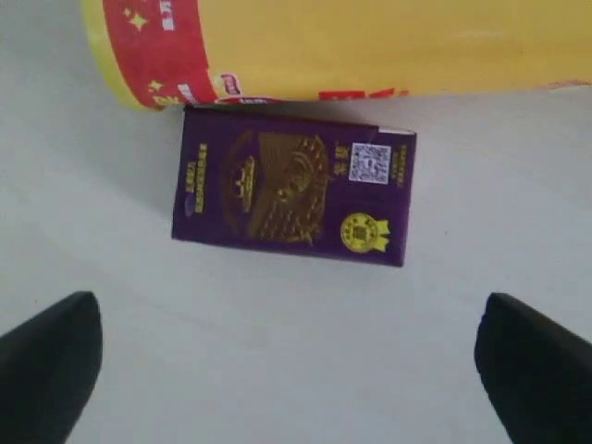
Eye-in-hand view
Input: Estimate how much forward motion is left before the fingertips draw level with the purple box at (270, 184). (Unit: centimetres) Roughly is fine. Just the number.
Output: 5
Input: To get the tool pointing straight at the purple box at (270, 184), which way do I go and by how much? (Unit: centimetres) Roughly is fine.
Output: left: 1; up: 2
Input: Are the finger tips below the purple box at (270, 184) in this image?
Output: yes
